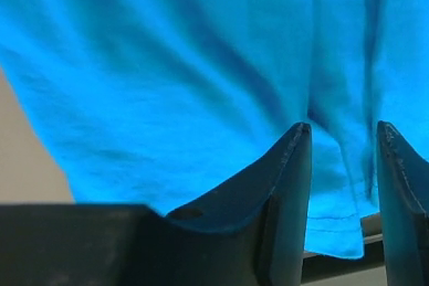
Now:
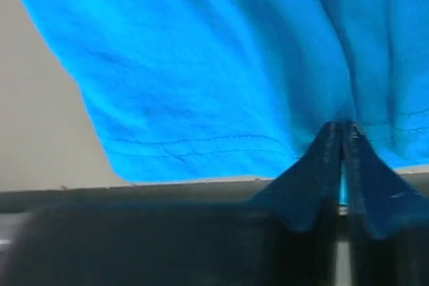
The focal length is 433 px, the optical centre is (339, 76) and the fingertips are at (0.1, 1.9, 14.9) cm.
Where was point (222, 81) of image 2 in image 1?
[226, 162]
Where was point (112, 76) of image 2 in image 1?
[116, 171]
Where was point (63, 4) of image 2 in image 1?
[72, 113]
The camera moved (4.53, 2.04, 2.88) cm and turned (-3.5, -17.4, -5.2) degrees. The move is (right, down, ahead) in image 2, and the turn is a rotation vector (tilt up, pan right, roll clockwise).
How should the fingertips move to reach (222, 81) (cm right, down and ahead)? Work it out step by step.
Match in image 1: (226, 162)
Lens distortion: small
Without the rotation = (226, 162) rotated by (3.5, 17.4, 5.2) degrees = (354, 128)
Shift in x = 354 - 222 = 132 px
Pixels from centre = 354 - 339 = 15 px
Depth = (focal length * move right - pixels from centre * move ahead) / shift = (433 * 4.53 - 15 * 2.88) / 132 = (1961.49 - 43.2) / 132 = 1918.29 / 132 = 14.5 cm
Right of the camera = (x - centre x) * depth / focal length = (222 - 339) * 14.5 / 433 = -3.9 cm
Down from the camera = (y - centre y) * depth / focal length = (81 - 76) * 14.5 / 433 = 0.2 cm
From the fingertips = (right, down, depth) - fingertips = (-3.9, 0.2, 14.5) - (0.1, 1.9, 14.9) = (-4.0, -1.7, -0.4) cm
Between the fingers? maybe
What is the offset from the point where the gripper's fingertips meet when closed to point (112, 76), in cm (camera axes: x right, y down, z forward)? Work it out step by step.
Match in image 1: (116, 171)
Lens distortion: small
Without the rotation = (116, 171) rotated by (3.5, 17.4, 5.2) degrees = (260, 123)
Shift in x = 260 - 112 = 148 px
Pixels from centre = 260 - 339 = -79 px
Depth = (focal length * move right - pixels from centre * move ahead) / shift = (433 * 4.53 - (-79) * 2.88) / 148 = (1961.49 - (-227.52)) / 148 = 2189.01 / 148 = 14.8 cm
Right of the camera = (x - centre x) * depth / focal length = (112 - 339) * 14.8 / 433 = -7.8 cm
Down from the camera = (y - centre y) * depth / focal length = (76 - 76) * 14.8 / 433 = 0.0 cm
From the fingertips = (right, down, depth) - fingertips = (-7.8, 0.0, 14.8) - (0.1, 1.9, 14.9) = (-7.9, -1.9, -0.1) cm
Between the fingers? no
